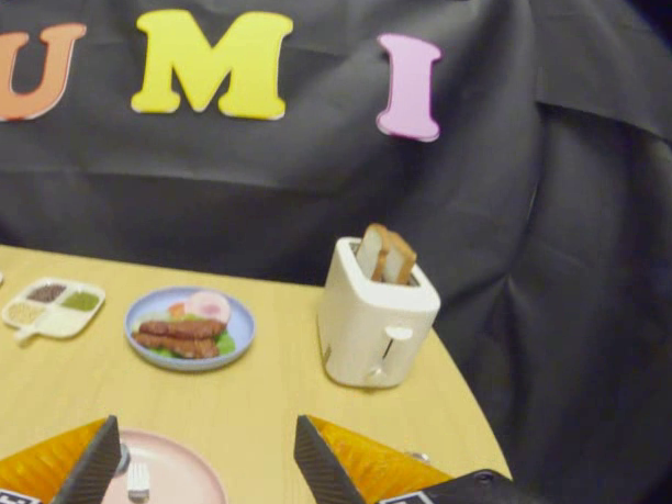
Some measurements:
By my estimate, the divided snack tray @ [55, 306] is 430 mm from the camera.
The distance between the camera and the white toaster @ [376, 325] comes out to 435 mm.
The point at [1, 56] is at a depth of 424 mm.
